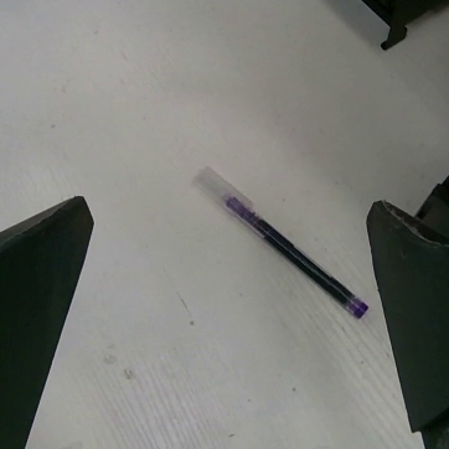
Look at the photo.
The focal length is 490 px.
Prompt: how far ahead along the gripper direction is the purple pen located at (216, 187)
I need it in millimetres.
Response: 116 mm

Prompt: How far laterally do the gripper fingers have to travel to be aligned with the purple pen located at (216, 187) (millimetres)?
Response: Left: 17 mm

